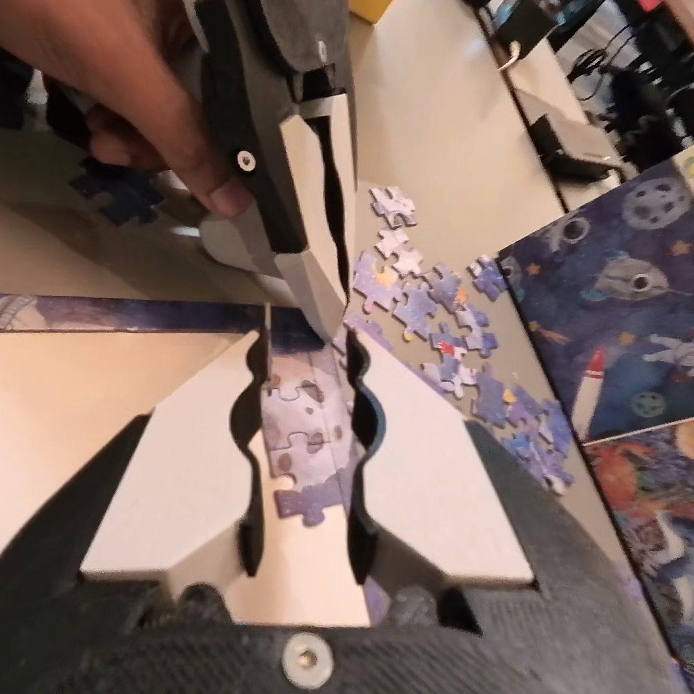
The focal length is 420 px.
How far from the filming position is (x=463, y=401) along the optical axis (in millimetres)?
255

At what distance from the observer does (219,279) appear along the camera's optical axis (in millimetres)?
195

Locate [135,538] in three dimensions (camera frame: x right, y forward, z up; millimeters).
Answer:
(-34, 63, -31)

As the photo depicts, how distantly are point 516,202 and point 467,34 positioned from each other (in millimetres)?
239

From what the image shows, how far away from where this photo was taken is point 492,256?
0.339 meters

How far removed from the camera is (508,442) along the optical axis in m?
0.259

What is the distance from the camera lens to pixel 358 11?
1.208ft

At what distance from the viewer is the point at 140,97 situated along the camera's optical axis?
12.6 centimetres

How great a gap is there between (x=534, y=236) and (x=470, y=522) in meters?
0.295

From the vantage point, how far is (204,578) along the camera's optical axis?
6.3 cm

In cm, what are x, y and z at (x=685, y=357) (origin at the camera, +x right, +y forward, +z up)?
(20.0, 27.0, -0.8)

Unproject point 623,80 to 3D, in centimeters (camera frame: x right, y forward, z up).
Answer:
(104.5, 178.0, 101.0)

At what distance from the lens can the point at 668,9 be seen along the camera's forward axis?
5.236ft

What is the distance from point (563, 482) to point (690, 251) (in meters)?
0.156

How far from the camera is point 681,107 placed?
4.994 ft
